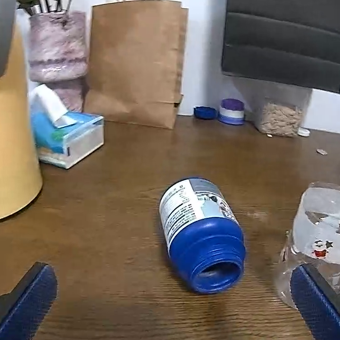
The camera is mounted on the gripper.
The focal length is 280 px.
Q: How much jaw opening does the blue-capped bottle near 202,240 require? (in cm)
A: About 5.8cm.
Q: What's the z-distance of the blue-capped bottle near 202,240 from the camera? (in cm)
A: Depth: 19.6cm.
